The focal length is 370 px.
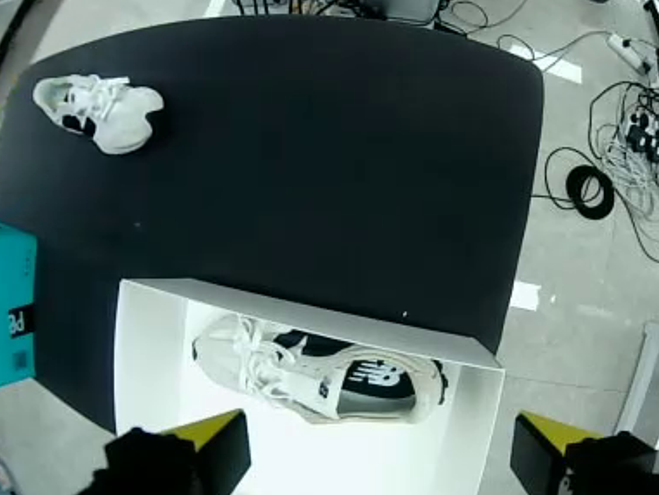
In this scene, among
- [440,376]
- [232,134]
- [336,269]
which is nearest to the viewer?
[440,376]

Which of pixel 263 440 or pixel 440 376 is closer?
pixel 440 376

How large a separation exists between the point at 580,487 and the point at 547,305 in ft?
4.077

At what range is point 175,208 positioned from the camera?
1.575 feet

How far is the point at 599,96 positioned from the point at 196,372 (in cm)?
157.2

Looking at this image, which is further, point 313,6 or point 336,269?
point 313,6

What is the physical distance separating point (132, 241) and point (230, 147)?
204 mm

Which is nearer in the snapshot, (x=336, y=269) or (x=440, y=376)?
(x=440, y=376)

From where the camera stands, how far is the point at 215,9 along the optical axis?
1361mm

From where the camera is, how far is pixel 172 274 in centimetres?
47.5

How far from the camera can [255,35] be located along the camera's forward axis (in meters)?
0.475

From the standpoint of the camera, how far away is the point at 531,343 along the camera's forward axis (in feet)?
3.547

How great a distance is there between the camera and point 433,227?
41.4 cm

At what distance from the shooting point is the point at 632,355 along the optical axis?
99.1cm

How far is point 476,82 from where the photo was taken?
1.354 feet

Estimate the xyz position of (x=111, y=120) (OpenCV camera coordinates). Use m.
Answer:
(-0.323, -0.193, 0.445)

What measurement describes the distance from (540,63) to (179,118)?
1.301 metres

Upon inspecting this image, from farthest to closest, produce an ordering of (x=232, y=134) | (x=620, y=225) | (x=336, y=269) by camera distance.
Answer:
(x=620, y=225) → (x=232, y=134) → (x=336, y=269)

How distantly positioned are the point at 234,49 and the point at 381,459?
0.611 m

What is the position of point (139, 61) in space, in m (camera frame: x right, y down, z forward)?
(-0.341, -0.332, 0.518)

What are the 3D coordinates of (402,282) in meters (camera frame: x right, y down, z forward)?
(0.084, 0.041, 0.417)

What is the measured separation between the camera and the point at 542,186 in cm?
109.6

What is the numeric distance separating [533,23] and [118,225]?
1571 millimetres
